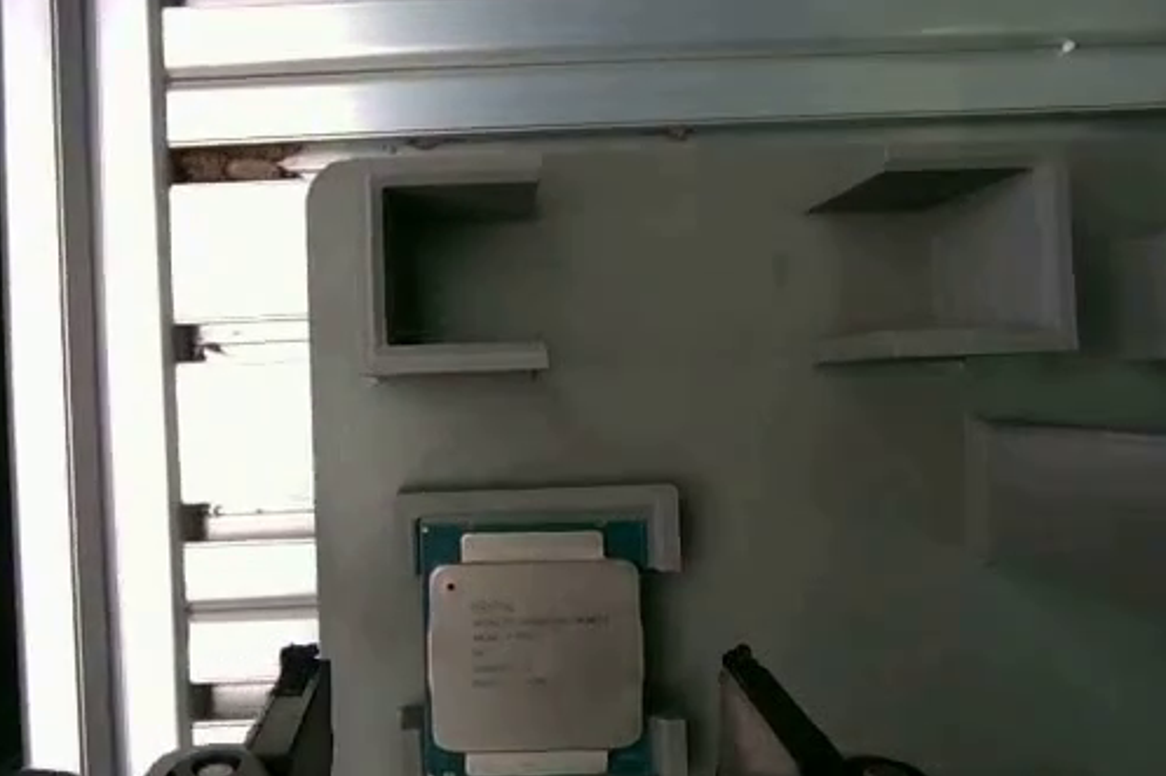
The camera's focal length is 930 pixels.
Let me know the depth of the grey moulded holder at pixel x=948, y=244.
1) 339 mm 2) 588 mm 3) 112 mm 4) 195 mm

4)

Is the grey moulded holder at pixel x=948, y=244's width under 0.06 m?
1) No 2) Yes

2)

